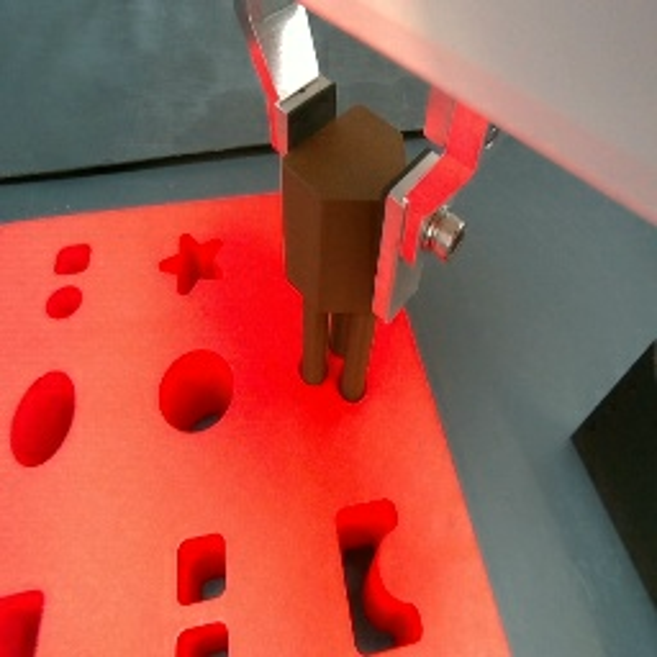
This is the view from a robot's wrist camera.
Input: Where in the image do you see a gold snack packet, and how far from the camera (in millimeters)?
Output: not visible
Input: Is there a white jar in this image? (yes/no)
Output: no
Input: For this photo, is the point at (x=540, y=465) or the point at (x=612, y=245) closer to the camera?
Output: point at (x=540, y=465)
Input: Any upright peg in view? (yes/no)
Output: yes
